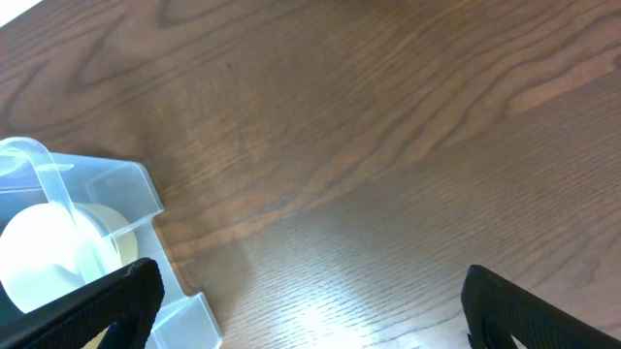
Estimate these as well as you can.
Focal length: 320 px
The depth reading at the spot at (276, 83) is thirty-three centimetres.
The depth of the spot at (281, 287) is thirty-five centimetres.
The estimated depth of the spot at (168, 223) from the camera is thirty-six centimetres.
